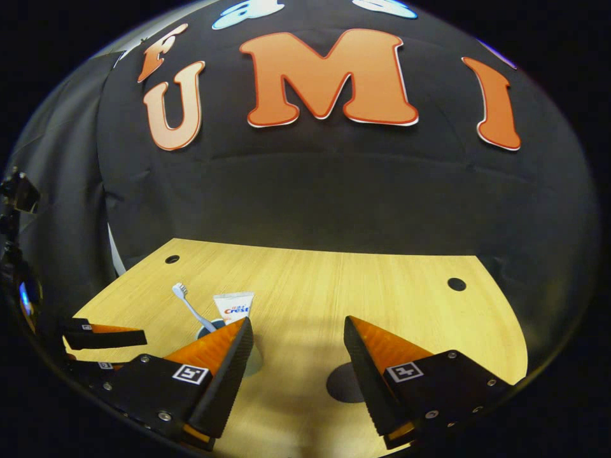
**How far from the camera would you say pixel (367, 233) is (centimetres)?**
51.2

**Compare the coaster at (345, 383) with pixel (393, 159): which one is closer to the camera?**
coaster at (345, 383)

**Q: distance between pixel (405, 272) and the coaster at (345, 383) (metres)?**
0.334

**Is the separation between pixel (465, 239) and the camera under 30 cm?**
no

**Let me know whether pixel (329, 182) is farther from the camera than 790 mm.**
no

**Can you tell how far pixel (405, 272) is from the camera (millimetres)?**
456

